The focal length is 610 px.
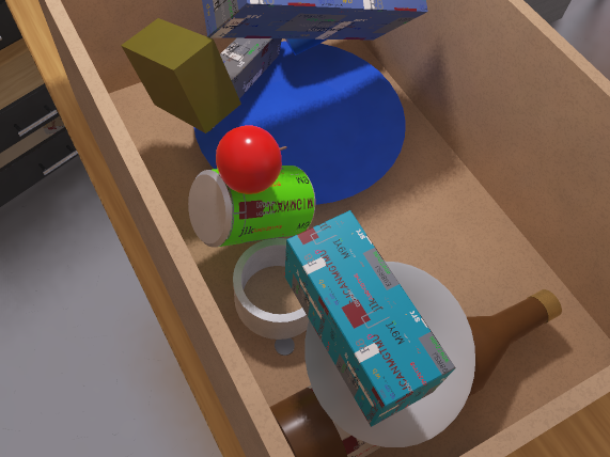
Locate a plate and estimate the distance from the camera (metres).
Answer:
[322, 119], 0.769 metres

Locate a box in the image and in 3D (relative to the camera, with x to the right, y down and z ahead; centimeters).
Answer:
(364, 318), at (4.2, 6.3, 42.7)

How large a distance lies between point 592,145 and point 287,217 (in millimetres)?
286

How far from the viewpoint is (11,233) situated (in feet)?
4.813

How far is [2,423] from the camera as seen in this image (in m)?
1.244

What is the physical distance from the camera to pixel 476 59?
2.143ft

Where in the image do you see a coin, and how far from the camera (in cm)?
(284, 346), 61.8 cm

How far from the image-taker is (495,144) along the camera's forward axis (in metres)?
0.685

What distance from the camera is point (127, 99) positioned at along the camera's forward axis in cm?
77.0

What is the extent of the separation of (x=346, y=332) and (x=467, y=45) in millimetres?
385

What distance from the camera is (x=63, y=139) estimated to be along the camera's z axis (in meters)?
1.500

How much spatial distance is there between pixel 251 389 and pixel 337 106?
483 millimetres

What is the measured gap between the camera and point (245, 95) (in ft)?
2.554

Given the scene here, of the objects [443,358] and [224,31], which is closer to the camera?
[443,358]

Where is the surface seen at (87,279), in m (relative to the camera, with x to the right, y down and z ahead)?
(-0.518, 0.121, 1.420)

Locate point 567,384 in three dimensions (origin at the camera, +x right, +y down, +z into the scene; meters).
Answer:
(0.262, 0.156, 0.621)

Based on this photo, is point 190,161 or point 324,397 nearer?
point 324,397

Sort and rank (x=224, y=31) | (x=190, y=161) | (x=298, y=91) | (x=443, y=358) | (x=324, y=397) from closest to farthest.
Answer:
(x=443, y=358) < (x=324, y=397) < (x=224, y=31) < (x=190, y=161) < (x=298, y=91)

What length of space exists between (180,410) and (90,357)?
0.779ft

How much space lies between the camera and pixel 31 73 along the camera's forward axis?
5.085ft
